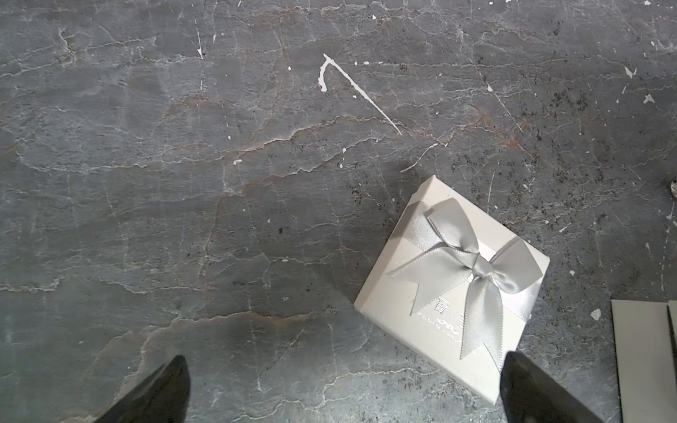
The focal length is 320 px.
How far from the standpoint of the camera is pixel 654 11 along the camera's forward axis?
0.260 meters

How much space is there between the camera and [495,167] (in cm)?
20.7

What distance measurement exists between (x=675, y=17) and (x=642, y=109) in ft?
0.350

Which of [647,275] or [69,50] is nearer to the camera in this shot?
[69,50]

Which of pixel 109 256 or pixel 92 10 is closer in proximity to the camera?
pixel 109 256

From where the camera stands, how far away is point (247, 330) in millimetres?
167

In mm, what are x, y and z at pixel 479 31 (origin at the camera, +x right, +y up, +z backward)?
(105, 125, -226)

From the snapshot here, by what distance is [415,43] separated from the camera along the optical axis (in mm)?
216

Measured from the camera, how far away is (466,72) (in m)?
0.218

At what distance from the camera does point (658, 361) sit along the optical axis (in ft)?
0.593

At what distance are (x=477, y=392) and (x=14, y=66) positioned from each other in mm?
286

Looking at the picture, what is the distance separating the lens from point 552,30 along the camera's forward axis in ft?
0.780

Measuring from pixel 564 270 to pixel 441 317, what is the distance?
4.37 inches

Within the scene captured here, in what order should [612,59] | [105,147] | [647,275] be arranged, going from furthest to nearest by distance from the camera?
1. [612,59]
2. [647,275]
3. [105,147]

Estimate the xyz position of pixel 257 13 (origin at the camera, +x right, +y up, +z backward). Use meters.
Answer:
(-0.053, 0.120, -0.201)

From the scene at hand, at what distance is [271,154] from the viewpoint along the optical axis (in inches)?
7.31

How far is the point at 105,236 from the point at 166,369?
10.9 cm

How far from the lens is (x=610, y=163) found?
8.76 inches

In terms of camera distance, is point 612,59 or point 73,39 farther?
point 612,59

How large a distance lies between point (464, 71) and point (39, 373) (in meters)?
0.287

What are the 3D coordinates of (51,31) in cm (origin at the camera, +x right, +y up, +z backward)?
(-16.3, 9.6, -17.9)

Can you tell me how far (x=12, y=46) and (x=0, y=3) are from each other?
0.027 metres

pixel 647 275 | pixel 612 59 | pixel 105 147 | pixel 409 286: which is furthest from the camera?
pixel 612 59
